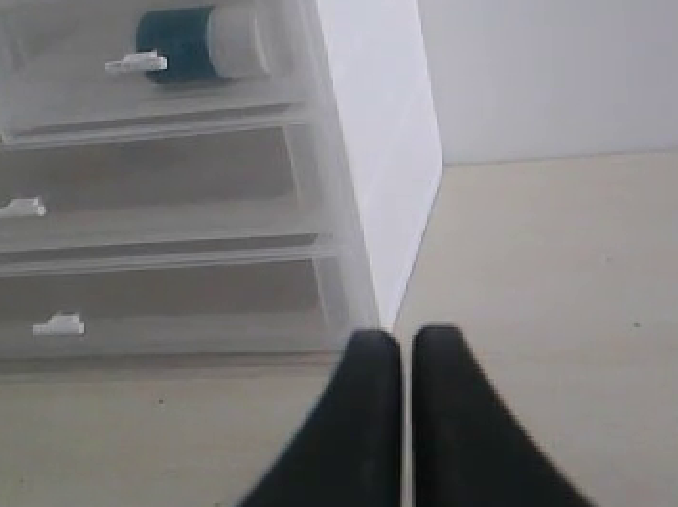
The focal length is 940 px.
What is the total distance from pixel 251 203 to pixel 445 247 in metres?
0.16

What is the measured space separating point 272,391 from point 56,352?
14.0 centimetres

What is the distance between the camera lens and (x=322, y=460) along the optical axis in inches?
3.42

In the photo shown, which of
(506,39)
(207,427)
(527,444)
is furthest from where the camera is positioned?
(506,39)

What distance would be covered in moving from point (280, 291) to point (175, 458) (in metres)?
0.10

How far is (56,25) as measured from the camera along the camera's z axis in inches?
18.58

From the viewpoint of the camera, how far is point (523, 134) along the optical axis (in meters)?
0.69

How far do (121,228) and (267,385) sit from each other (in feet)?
0.38

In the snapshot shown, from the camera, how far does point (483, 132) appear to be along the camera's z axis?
0.69 meters

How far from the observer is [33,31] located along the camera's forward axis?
475 mm

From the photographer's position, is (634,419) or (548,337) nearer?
(634,419)

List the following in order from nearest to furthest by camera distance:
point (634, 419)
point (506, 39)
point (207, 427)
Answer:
point (634, 419)
point (207, 427)
point (506, 39)

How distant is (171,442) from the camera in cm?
49.6

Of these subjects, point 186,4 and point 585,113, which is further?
point 585,113

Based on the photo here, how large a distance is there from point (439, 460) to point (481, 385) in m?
0.01

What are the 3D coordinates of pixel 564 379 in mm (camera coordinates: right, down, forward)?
(111, 62, 470)

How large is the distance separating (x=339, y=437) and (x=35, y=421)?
0.48 m

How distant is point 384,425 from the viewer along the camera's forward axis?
9.3 cm

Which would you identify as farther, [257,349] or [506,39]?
[506,39]

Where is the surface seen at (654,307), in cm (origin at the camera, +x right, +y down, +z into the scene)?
(17.0, 2.9, 50.8)

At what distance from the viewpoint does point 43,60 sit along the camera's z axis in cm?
48.4

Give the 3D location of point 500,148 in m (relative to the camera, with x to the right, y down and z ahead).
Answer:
(0.121, -0.078, 0.697)

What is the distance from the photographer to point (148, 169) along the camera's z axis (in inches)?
20.41
